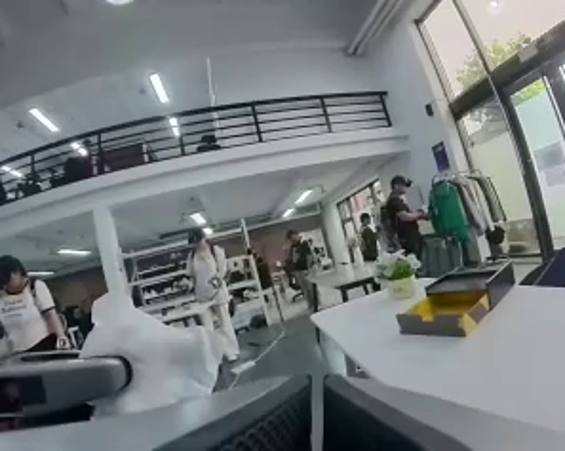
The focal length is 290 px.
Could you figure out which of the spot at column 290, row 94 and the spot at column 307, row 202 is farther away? The spot at column 307, row 202 sits farther back.
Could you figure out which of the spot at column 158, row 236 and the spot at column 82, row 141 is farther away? The spot at column 158, row 236 sits farther back.
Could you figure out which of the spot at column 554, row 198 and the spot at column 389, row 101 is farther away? The spot at column 389, row 101 sits farther back.
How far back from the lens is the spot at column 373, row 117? Looks like 5.22 meters.
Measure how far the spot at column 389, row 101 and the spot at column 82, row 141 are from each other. roughly 5.75 meters
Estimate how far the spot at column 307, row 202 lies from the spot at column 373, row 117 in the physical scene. The distance is about 2.51 meters.
